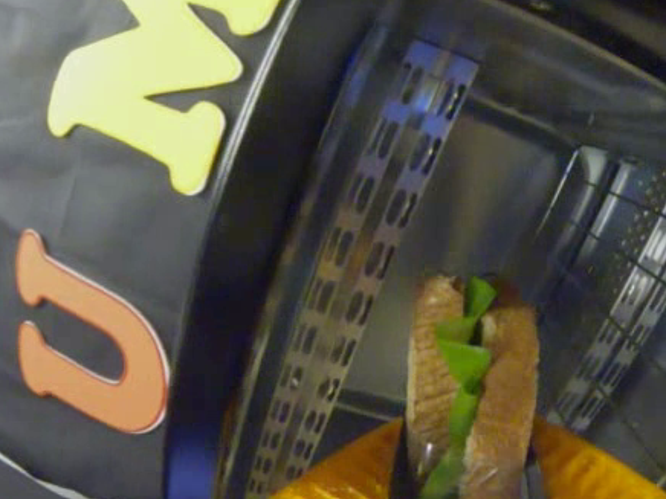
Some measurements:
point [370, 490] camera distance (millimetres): 100
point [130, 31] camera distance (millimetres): 531
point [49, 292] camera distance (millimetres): 632
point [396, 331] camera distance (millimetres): 471
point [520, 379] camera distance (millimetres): 110
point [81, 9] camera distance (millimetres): 536
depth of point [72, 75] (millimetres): 560
